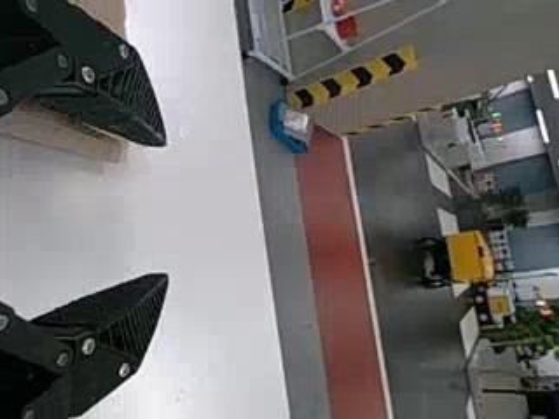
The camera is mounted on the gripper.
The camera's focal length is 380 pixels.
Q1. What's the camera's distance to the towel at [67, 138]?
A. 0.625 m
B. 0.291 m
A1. B. 0.291 m

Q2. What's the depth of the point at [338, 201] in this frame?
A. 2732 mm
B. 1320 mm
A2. A. 2732 mm

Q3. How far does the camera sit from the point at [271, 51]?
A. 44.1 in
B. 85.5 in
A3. B. 85.5 in

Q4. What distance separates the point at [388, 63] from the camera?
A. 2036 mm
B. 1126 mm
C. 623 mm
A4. A. 2036 mm

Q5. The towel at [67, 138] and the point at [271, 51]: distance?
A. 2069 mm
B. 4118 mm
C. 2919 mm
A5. A. 2069 mm

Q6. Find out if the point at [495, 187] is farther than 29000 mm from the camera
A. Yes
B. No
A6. B. No

